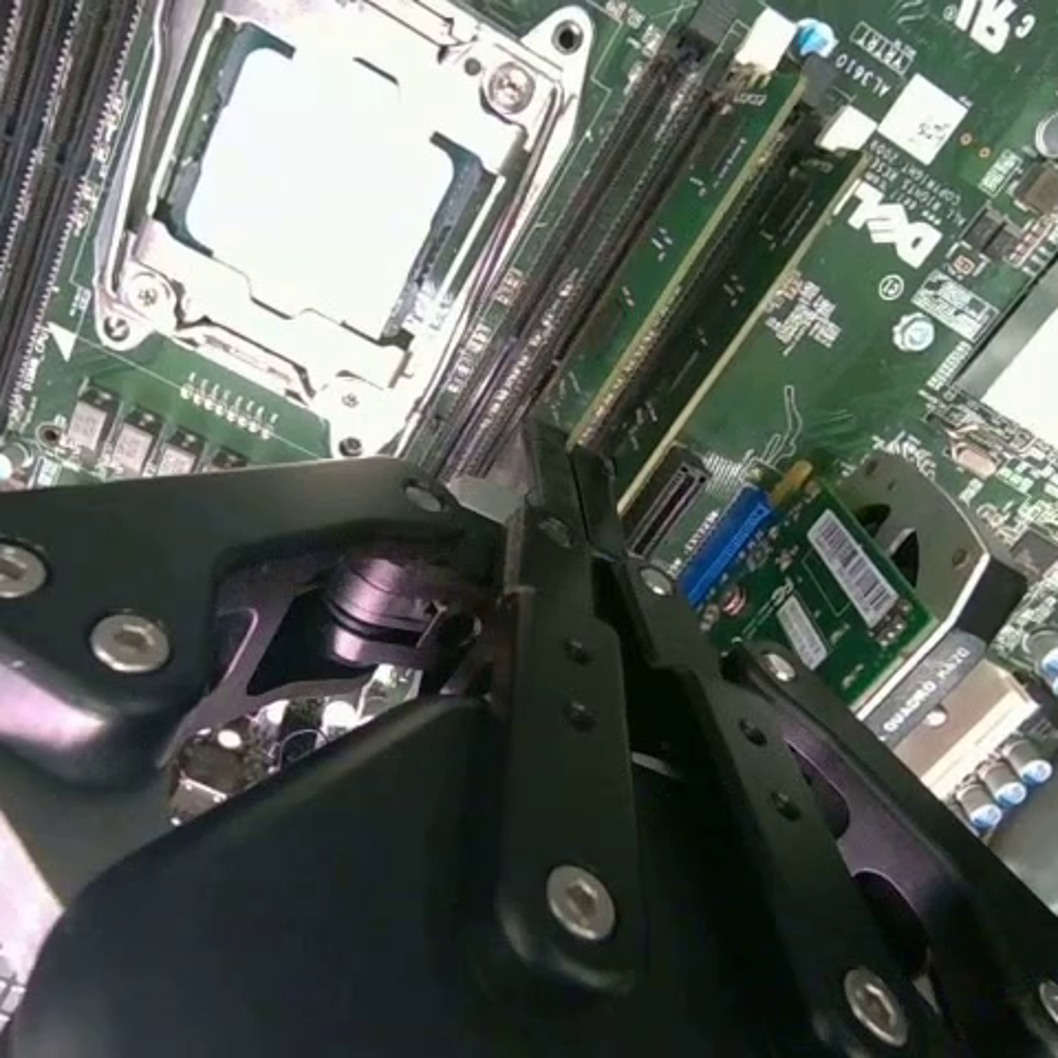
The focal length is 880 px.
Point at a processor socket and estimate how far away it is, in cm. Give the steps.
Location: (340, 164)
Edge pixels: (133, 136), (509, 246)
Apparent span = √((509 - 133)² + (246 - 136)²) = 392 px
Physical span ≈ 7.6 cm
Distance = focal length × physical span / apparent span = 880 × 7.6 / 392 = 17.1 cm
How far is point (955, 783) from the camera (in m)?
0.22
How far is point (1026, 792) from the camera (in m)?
0.23
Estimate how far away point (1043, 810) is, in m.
0.24
